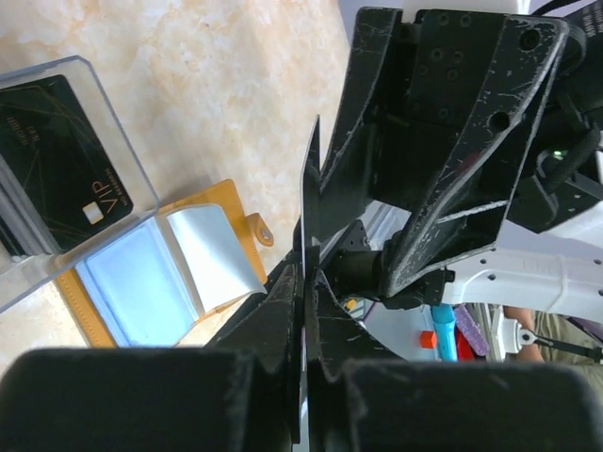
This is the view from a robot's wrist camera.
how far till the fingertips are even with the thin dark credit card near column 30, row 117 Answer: Roughly 9.7 cm.
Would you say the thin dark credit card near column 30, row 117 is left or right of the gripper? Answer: Left.
